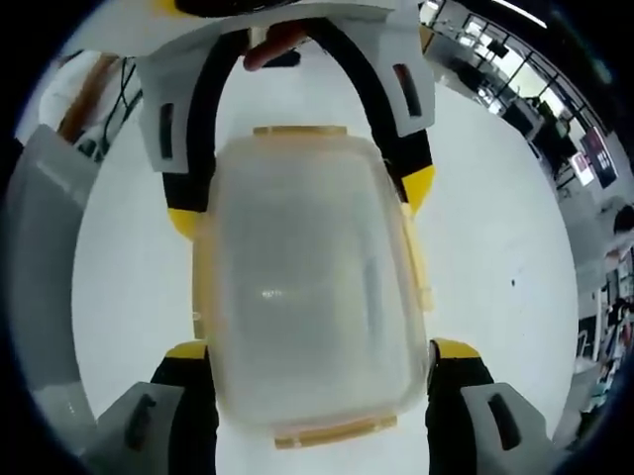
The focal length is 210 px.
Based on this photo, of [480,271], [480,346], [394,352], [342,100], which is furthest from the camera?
[342,100]

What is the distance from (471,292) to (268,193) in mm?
233

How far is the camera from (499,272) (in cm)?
20.4

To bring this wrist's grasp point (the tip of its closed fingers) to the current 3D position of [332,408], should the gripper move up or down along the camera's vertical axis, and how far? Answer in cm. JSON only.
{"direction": "down", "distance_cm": 6.3}

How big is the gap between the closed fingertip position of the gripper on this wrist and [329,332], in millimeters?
15

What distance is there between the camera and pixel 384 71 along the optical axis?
0.06 meters

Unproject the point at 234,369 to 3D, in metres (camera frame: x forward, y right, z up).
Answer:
(0.119, -0.060, -0.088)

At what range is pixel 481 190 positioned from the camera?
0.807 ft

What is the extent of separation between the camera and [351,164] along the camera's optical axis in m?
0.18

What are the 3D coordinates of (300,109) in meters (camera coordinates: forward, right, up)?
(0.232, -0.025, 0.175)

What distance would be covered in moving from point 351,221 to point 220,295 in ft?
0.38

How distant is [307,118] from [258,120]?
61mm

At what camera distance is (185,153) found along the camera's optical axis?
0.252ft

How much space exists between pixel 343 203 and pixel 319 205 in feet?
0.07

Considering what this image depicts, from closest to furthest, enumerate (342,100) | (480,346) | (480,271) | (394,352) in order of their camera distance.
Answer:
(394,352)
(480,346)
(480,271)
(342,100)

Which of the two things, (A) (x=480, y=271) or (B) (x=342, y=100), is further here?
(B) (x=342, y=100)

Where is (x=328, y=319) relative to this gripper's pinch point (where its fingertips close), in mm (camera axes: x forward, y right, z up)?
(15, -5, 2)

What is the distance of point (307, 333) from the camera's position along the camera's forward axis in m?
0.14

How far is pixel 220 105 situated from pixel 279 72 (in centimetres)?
12.9

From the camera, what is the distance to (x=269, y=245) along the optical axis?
0.506 feet

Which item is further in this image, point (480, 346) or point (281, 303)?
point (480, 346)

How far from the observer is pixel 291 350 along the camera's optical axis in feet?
0.43

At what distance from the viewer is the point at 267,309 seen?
0.14m

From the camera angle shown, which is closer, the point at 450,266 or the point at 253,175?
the point at 253,175

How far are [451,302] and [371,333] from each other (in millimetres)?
103

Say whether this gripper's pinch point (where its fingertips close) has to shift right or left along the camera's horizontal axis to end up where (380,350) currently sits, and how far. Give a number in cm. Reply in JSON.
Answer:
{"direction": "right", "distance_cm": 3.4}

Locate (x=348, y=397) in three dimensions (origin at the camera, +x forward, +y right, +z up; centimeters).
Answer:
(12.2, 2.1, -11.1)
